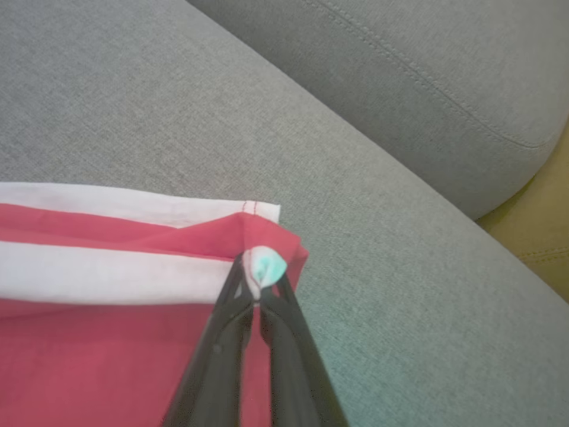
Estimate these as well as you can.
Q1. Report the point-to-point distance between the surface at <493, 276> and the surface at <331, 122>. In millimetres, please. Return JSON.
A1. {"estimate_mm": 146}

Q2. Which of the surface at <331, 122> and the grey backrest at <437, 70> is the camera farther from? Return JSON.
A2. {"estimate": "grey backrest at <437, 70>"}

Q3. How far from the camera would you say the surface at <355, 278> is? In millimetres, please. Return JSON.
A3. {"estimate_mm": 159}

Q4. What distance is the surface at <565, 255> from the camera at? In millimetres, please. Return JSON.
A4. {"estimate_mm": 297}

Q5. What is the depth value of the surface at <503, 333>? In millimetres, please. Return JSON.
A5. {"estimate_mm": 179}

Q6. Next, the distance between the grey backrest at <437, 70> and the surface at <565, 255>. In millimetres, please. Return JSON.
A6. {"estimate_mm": 216}

